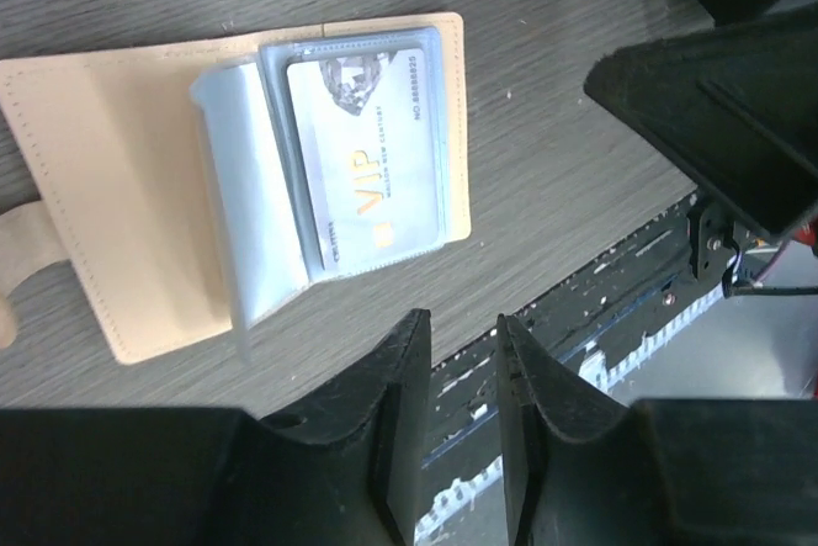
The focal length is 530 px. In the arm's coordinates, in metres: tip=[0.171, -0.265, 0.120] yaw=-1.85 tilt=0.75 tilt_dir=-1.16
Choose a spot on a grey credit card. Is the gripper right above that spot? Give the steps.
Grey credit card: at (367, 158)
Going straight down, the gripper lands at: (334, 224)
Offset right in the image ~ 0.016 m
Offset up in the image ~ 0.024 m
Image right, in the arm's axes = (cos(yaw), sin(yaw)) = (cos(-1.85), sin(-1.85)) = (-0.276, -0.961)
Image up, in the arm's axes = (-sin(yaw), cos(yaw)) = (0.961, -0.276)
Move = offset right * image right + offset up * image up = 0.016 * (-0.276, -0.961) + 0.024 * (0.961, -0.276) = (0.019, -0.022) m
New position = tip + move = (0.171, -0.265) + (0.019, -0.022) = (0.190, -0.287) m
Distance to move = sqrt(0.019**2 + (-0.022)**2) = 0.029 m
Lined up (within 0.02 m)? 0.029 >= 0.02, so no
